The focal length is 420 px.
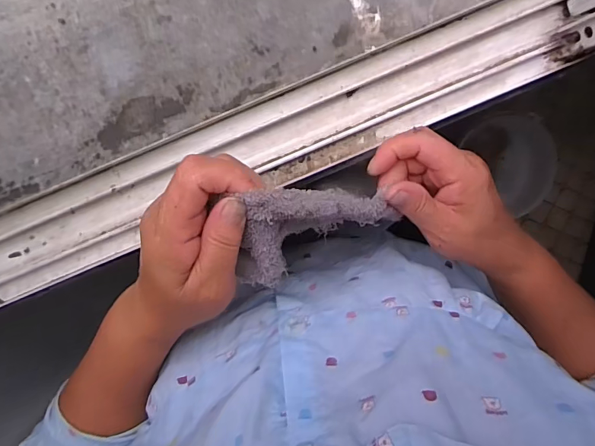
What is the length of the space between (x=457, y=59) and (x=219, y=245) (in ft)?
0.767

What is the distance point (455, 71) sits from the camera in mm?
322

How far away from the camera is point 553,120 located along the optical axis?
1.307 meters

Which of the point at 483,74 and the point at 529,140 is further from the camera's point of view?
the point at 529,140

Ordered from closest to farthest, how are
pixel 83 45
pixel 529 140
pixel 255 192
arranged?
1. pixel 255 192
2. pixel 83 45
3. pixel 529 140

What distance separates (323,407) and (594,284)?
132.9 cm

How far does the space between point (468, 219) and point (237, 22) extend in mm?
224

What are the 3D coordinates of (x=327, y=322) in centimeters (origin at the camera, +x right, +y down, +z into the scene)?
(2.1, 7.0, 29.5)

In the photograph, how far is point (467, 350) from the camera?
25.9 cm

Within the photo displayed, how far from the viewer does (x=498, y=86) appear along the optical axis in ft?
1.061

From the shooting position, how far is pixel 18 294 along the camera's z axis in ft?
1.117

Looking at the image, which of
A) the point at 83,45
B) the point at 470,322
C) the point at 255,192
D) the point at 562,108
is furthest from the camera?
the point at 562,108

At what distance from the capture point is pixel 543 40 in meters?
0.318

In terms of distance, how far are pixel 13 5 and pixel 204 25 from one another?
0.137 metres

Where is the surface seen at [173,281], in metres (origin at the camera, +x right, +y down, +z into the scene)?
(-0.069, 0.033, 0.237)

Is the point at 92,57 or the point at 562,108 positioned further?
the point at 562,108

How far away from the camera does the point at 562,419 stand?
0.210 m

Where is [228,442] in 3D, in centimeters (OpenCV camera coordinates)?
(-3.8, 12.3, 23.7)

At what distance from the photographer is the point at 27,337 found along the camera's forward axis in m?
0.585

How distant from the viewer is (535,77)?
322 millimetres

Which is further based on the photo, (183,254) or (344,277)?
(344,277)

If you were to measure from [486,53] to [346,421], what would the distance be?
28.2 centimetres

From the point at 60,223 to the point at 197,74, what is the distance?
15.8 cm
